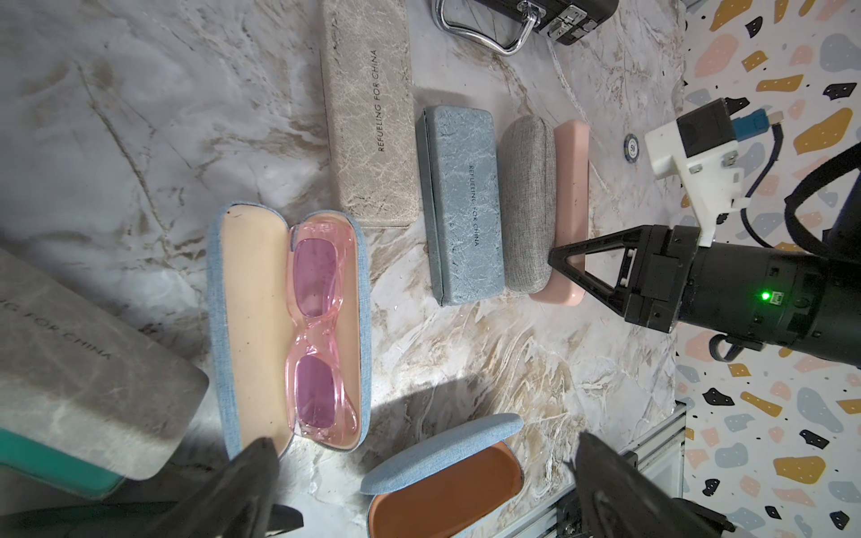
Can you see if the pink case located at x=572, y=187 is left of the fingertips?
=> no
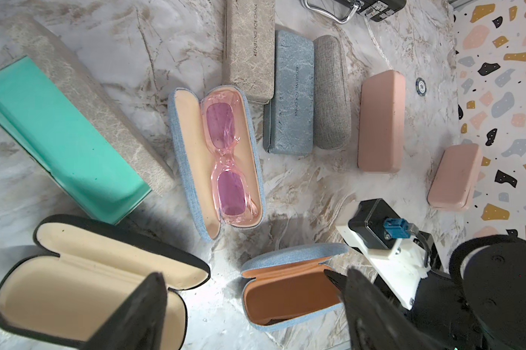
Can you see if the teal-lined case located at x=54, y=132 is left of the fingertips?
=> yes
